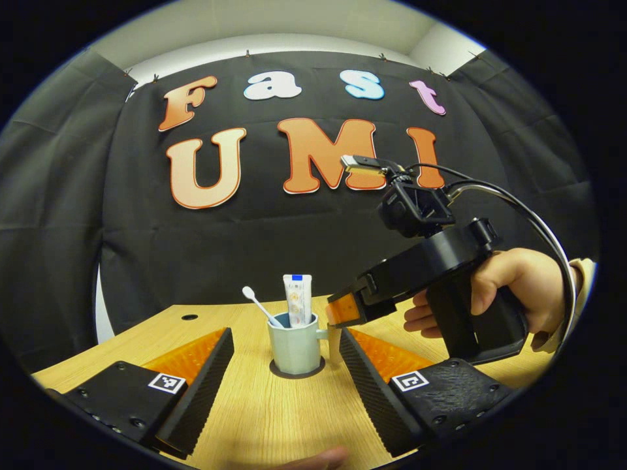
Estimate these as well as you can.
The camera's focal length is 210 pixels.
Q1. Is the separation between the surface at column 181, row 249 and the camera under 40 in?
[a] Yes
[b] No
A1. [a]

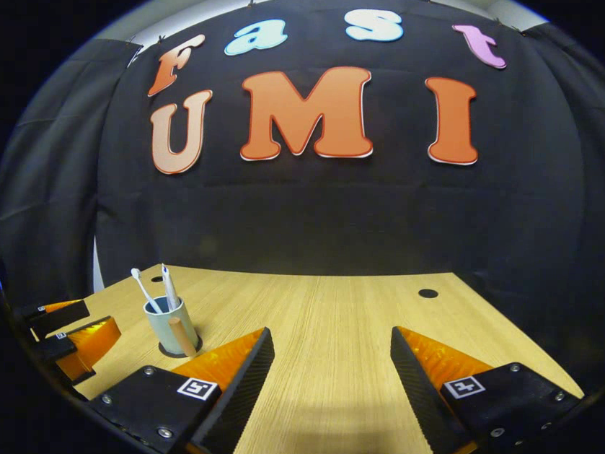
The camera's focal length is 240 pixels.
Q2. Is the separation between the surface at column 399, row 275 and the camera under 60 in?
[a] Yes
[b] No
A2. [a]

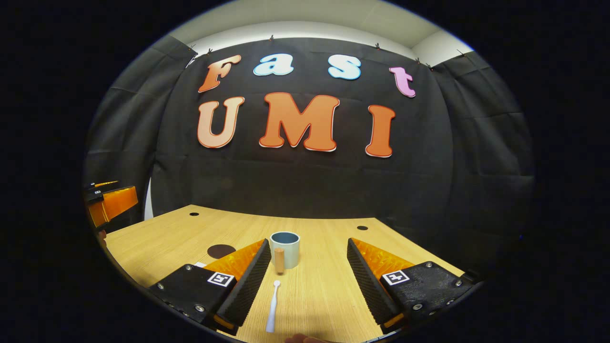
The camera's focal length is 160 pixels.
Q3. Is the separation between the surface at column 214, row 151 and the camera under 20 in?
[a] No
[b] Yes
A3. [a]

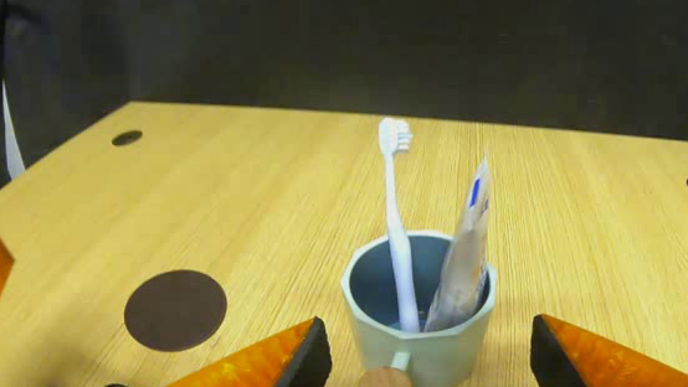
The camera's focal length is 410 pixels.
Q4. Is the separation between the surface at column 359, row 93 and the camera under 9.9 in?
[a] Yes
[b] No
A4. [b]

